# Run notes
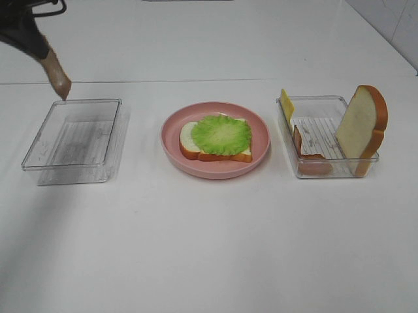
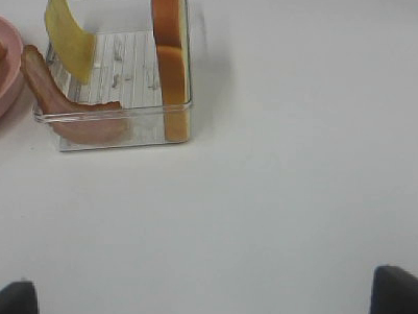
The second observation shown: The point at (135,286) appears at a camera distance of 36.8 centimeters.
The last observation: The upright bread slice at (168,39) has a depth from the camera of 38.9 centimeters.
